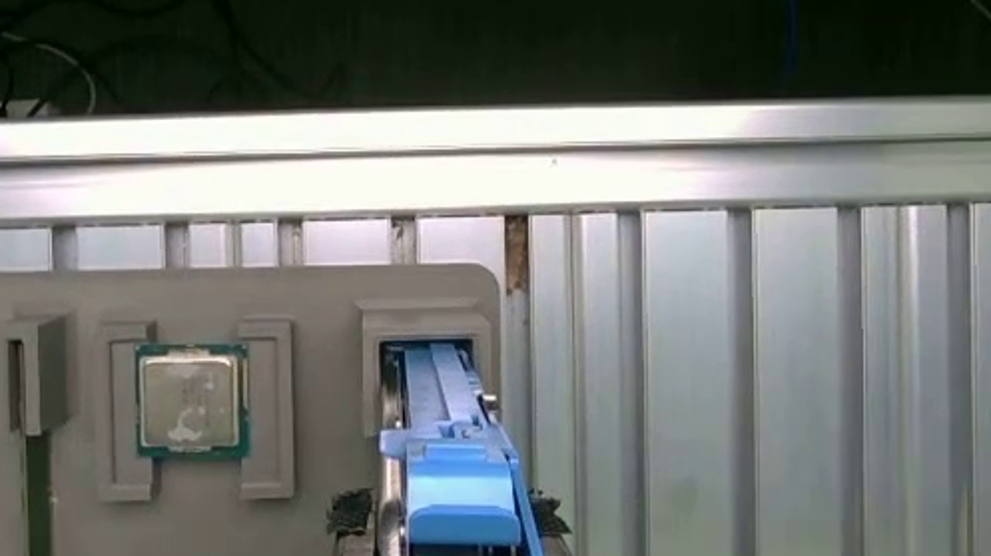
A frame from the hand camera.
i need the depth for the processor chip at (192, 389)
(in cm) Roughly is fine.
26

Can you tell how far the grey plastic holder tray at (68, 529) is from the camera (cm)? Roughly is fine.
27

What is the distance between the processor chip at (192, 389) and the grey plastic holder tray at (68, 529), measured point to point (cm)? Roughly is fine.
7

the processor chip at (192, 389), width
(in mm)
34

